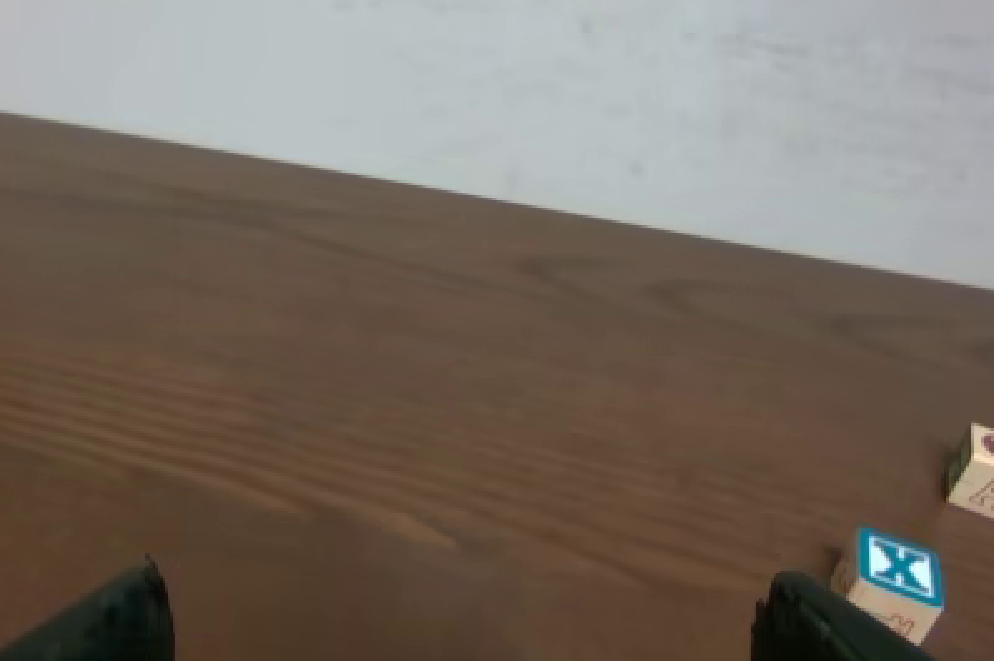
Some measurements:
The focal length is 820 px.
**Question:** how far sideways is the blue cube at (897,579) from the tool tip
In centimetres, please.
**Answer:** Estimate: 15.6 centimetres right.

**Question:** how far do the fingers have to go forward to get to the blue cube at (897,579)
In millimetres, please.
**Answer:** The blue cube at (897,579): 151 millimetres.

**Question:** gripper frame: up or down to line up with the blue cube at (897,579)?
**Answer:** The gripper should go down.

